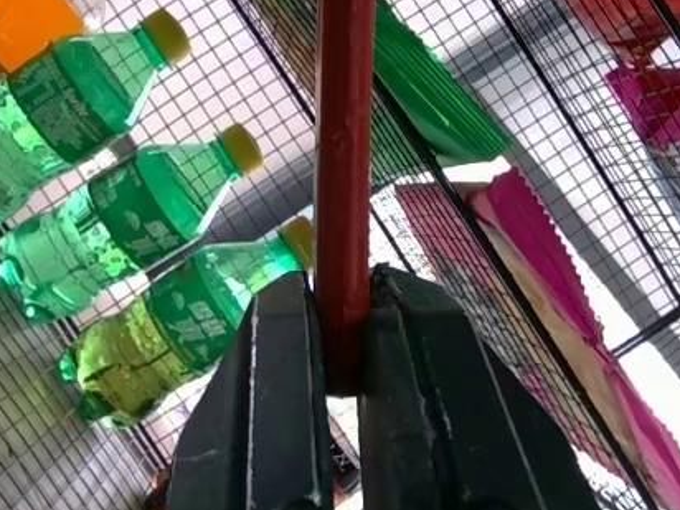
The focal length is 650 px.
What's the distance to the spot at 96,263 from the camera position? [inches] Roughly 13.3in
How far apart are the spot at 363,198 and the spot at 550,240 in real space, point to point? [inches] Roughly 5.1in
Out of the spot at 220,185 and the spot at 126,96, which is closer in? The spot at 126,96
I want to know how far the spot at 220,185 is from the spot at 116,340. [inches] Roughly 4.2in
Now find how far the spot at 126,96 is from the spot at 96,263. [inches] Roughly 3.6in
